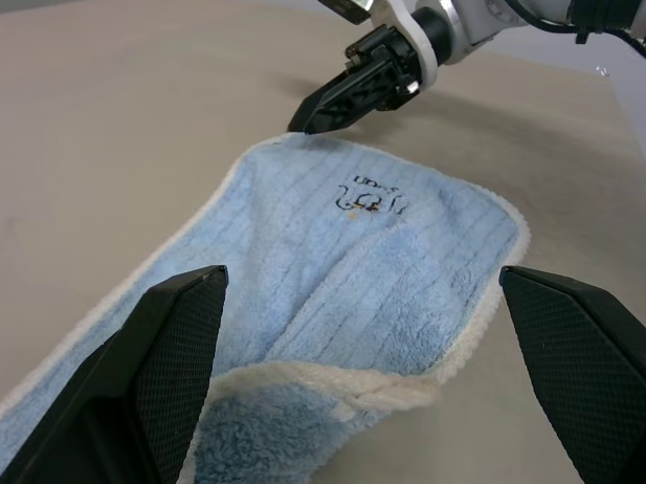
### Tell me the distance between the spot at pixel <638, 270> and the spot at pixel <327, 183>. Give it in centimetres.
20.4 cm

### How far off is the spot at pixel <638, 270> from whoever took this picture? Give it in centimetres.
25.5 cm

### Say the depth of the spot at pixel <243, 279>. Give it in centimetres.
21.0 cm

### Guess how far the spot at pixel <327, 183> is from the lens. Give it in centimetres.
27.9 cm

